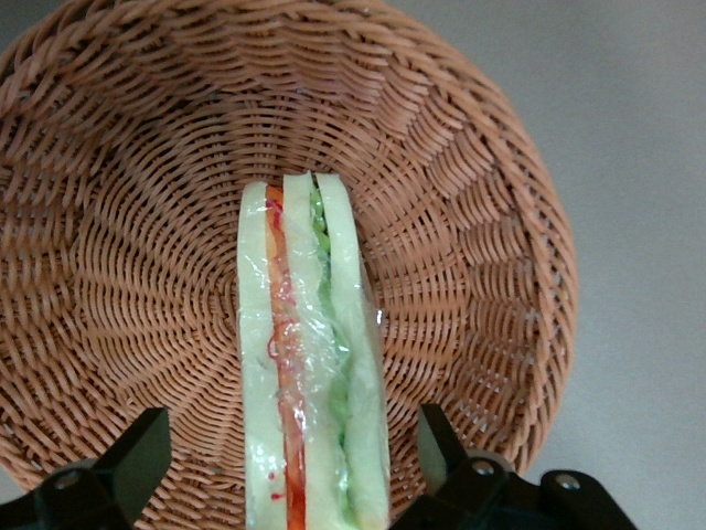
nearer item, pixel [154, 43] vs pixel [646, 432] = Pixel [154, 43].
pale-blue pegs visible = No.
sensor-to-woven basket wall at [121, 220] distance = 22 centimeters.
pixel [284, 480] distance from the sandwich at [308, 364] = 4 centimeters.
